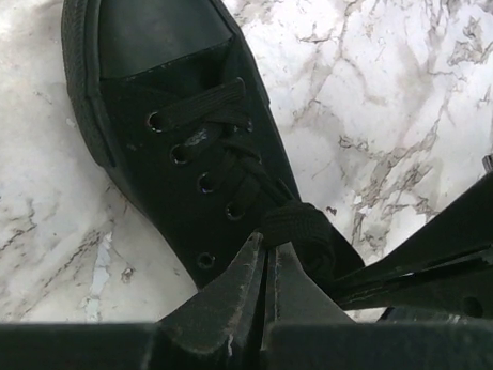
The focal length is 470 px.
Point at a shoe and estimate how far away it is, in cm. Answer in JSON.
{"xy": [169, 98], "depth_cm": 18.4}
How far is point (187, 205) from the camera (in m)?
0.20
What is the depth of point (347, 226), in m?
0.32
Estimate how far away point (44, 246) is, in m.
0.20
